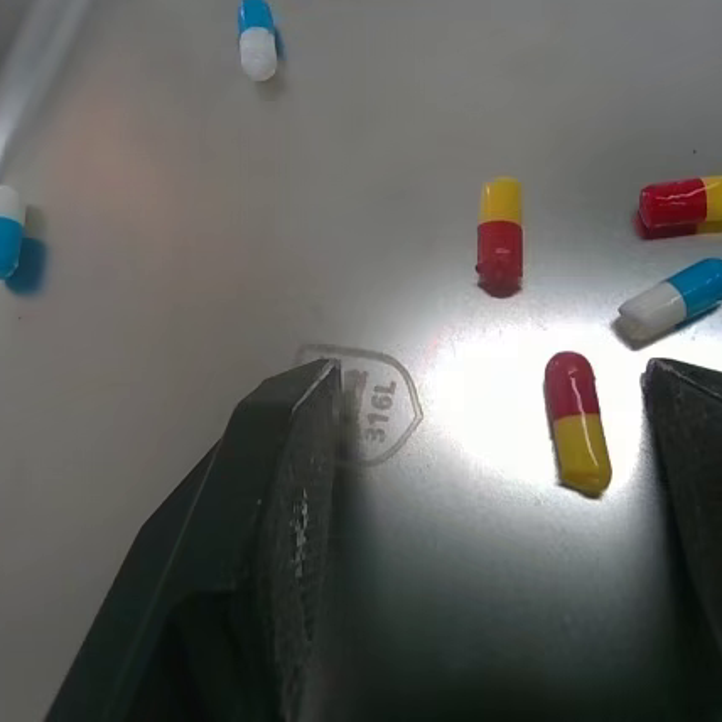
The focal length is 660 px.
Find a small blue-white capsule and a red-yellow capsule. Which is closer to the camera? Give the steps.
Small blue-white capsule: at (0, 211), depth ≈ 12.5 cm
Red-yellow capsule: at (574, 410), depth ≈ 9.9 cm
Compare the depths: 9.9 < 12.5
Closer to the camera: red-yellow capsule
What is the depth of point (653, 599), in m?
0.092
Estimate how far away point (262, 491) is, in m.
0.067
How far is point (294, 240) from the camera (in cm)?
12.3
